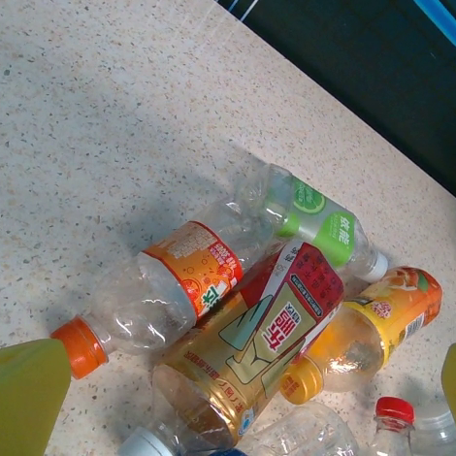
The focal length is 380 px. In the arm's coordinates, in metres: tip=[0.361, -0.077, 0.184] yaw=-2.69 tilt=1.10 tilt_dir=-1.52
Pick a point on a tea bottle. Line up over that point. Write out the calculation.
Tea bottle: pixel (249, 354)
Going straight down, the gripper lands at: (74, 394)
Error right in the picture: about 0.077 m
Error up in the picture: about 0.023 m
Picture right, in the arm's axes = (cos(yaw), sin(yaw)) = (cos(-2.69), sin(-2.69)) = (-0.900, -0.436)
Picture up, in the arm's axes = (-sin(yaw), cos(yaw)) = (0.436, -0.900)
Move = error right * picture right + error up * picture up = 0.077 * (-0.900, -0.436) + 0.023 * (0.436, -0.900) = (-0.059, -0.054) m
Goal = tip + move = (0.361, -0.077) + (-0.059, -0.054) = (0.302, -0.131) m
Length of the move = sqrt((-0.059)^2 + (-0.054)^2) = 0.080 m
Lined up to begin with (within 0.02 m)? 0.080 >= 0.02, so no
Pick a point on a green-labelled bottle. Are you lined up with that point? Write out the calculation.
Green-labelled bottle: pixel (312, 213)
Going straight down, the gripper lands at: (74, 394)
Error right in the picture: about 0.141 m
Error up in the picture: about 0.139 m
Picture right, in the arm's axes = (cos(yaw), sin(yaw)) = (cos(-2.69), sin(-2.69)) = (-0.900, -0.436)
Picture up, in the arm's axes = (-sin(yaw), cos(yaw)) = (0.436, -0.900)
Move = error right * picture right + error up * picture up = 0.141 * (-0.900, -0.436) + 0.139 * (0.436, -0.900) = (-0.066, -0.187) m
Goal = tip + move = (0.361, -0.077) + (-0.066, -0.187) = (0.295, -0.264) m
Length of the move = sqrt((-0.066)^2 + (-0.187)^2) = 0.198 m
Lined up (within 0.02 m)? 0.198 >= 0.02, so no
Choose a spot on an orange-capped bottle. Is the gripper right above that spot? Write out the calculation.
Orange-capped bottle: pixel (167, 291)
Going straight down, the gripper lands at: (74, 394)
Error right in the picture: about 0.028 m
Error up in the picture: about 0.054 m
Picture right, in the arm's axes = (cos(yaw), sin(yaw)) = (cos(-2.69), sin(-2.69)) = (-0.900, -0.436)
Picture up, in the arm's axes = (-sin(yaw), cos(yaw)) = (0.436, -0.900)
Move = error right * picture right + error up * picture up = 0.028 * (-0.900, -0.436) + 0.054 * (0.436, -0.900) = (-0.002, -0.061) m
Goal = tip + move = (0.361, -0.077) + (-0.002, -0.061) = (0.359, -0.138) m
Length of the move = sqrt((-0.002)^2 + (-0.061)^2) = 0.061 m
Lined up (within 0.02 m)? 0.061 >= 0.02, so no
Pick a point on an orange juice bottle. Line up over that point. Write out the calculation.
Orange juice bottle: pixel (371, 325)
Going straight down, the gripper lands at: (74, 394)
Error right in the picture: about 0.197 m
Error up in the picture: about 0.057 m
Picture right, in the arm's axes = (cos(yaw), sin(yaw)) = (cos(-2.69), sin(-2.69)) = (-0.900, -0.436)
Picture up, in the arm's axes = (-sin(yaw), cos(yaw)) = (0.436, -0.900)
Move = error right * picture right + error up * picture up = 0.197 * (-0.900, -0.436) + 0.057 * (0.436, -0.900) = (-0.152, -0.137) m
Goal = tip + move = (0.361, -0.077) + (-0.152, -0.137) = (0.209, -0.214) m
Length of the move = sqrt((-0.152)^2 + (-0.137)^2) = 0.205 m
Lined up to begin with (within 0.02 m)? 0.205 >= 0.02, so no
